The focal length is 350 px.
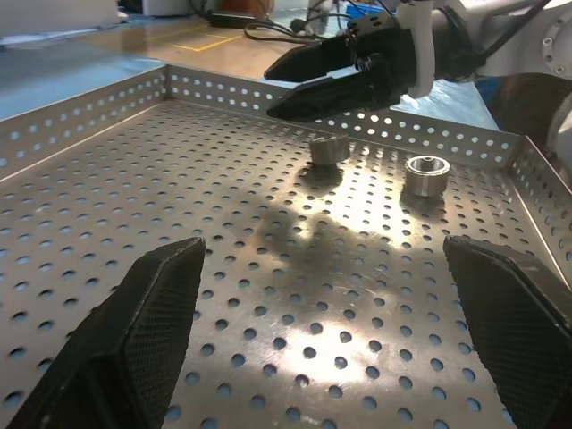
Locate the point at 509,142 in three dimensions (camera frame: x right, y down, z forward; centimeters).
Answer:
(22.2, -7.4, 34.4)

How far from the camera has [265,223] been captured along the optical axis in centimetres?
24.2

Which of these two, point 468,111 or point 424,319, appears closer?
point 424,319

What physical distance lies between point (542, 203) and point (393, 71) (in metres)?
0.16

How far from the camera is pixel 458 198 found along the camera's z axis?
0.993 ft

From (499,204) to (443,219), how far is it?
6.8cm

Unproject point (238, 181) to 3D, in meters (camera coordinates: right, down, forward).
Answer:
(-0.039, -0.028, 0.286)

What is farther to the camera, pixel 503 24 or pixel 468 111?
pixel 468 111

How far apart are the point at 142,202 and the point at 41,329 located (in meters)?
0.11

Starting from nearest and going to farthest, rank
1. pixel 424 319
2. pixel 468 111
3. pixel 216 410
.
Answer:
pixel 216 410
pixel 424 319
pixel 468 111

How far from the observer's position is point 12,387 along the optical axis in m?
0.14

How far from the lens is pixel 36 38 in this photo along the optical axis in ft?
1.88

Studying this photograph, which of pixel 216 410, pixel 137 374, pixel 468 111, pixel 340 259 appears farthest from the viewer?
pixel 468 111

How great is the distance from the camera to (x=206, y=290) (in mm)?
188

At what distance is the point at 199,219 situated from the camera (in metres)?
0.24

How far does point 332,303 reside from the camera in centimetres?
19.0

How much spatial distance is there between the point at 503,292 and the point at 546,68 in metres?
0.25

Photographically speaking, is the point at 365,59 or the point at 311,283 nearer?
the point at 311,283

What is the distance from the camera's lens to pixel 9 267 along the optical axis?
0.606 feet

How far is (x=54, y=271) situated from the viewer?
18.6 centimetres

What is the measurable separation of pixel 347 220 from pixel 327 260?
0.05 metres

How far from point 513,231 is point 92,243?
0.30 meters

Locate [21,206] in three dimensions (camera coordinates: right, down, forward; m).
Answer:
(-0.176, -0.007, 0.228)
